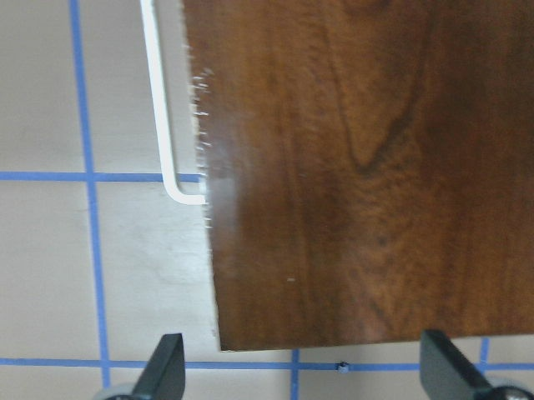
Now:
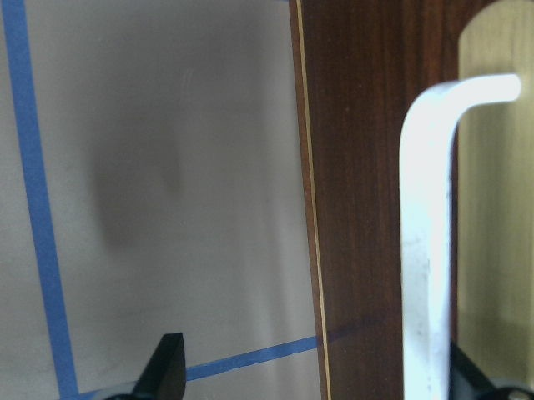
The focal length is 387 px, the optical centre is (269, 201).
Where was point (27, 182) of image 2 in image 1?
[77, 56]
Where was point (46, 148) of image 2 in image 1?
[86, 39]
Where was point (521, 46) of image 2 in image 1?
out of view
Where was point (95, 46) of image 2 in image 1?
out of view
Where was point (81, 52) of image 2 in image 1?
out of view
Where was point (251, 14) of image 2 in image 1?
out of view
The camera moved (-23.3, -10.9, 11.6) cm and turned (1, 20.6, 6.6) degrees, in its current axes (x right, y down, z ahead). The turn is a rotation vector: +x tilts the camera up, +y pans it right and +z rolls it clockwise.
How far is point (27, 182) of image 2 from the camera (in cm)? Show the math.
In image 1: (77, 56)
Lens distortion: small
Corrected for the turn = (77, 56) rotated by (-1, -20.6, -6.6) degrees = (-166, 58)
Disparity in x = -166 - 27 = -193 px
Pixels from centre = -166 - 269 = -435 px
Depth = (focal length * move right - pixels from centre * move ahead) / disparity = (387 * (-23.3) - (-435) * 11.6) / (-193) = (-9017.1 - (-5046)) / (-193) = -3971.1 / (-193) = 20.6 cm
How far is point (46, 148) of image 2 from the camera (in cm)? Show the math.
In image 1: (86, 39)
Lens distortion: small
Corrected for the turn = (86, 39) rotated by (-1, -20.6, -6.6) degrees = (-153, 36)
Disparity in x = -153 - 46 = -199 px
Pixels from centre = -153 - 269 = -422 px
Depth = (focal length * move right - pixels from centre * move ahead) / disparity = (387 * (-23.3) - (-422) * 11.6) / (-199) = (-9017.1 - (-4895.2)) / (-199) = -4121.9 / (-199) = 20.7 cm
